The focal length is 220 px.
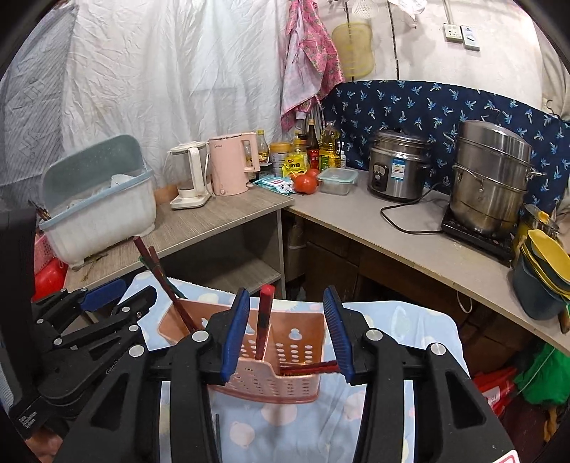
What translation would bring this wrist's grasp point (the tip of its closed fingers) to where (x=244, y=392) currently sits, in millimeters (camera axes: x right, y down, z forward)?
(-60, 175, 120)

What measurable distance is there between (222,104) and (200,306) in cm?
90.4

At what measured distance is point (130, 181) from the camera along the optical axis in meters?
0.459

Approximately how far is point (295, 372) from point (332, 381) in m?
0.111

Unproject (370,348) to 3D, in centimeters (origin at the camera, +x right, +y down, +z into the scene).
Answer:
(3.1, 4.0, 7.1)

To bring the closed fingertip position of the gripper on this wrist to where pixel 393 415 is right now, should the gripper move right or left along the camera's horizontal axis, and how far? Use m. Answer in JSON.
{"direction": "right", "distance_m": 0.028}

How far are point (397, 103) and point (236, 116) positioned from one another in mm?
759

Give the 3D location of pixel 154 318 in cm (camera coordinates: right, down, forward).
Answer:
(-27.3, 16.2, 37.6)

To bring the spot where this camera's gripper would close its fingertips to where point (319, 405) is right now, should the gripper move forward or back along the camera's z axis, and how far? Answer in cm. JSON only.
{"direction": "forward", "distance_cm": 11.5}

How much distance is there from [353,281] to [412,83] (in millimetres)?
929

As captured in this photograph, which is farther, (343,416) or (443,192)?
(443,192)

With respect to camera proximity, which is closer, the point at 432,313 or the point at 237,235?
the point at 432,313

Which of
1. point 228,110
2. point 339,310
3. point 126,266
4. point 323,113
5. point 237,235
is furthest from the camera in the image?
point 323,113

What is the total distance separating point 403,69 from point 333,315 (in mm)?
1243

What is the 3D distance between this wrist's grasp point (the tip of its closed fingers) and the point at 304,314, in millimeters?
108

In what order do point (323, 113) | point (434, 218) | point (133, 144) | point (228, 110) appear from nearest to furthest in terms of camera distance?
point (133, 144)
point (434, 218)
point (228, 110)
point (323, 113)

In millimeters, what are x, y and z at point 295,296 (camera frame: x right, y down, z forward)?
(49, 315, 1205)

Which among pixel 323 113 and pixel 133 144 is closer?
pixel 133 144

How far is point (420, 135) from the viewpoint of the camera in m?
0.796

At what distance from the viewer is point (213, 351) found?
0.072 meters

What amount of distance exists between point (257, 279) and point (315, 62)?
1.104 metres

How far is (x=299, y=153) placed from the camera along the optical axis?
0.916m

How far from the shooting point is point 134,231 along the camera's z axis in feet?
1.776

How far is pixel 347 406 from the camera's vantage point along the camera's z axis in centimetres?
23.6

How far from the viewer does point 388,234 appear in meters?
0.580

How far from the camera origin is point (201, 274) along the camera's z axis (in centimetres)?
93.8

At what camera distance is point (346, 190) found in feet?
2.690
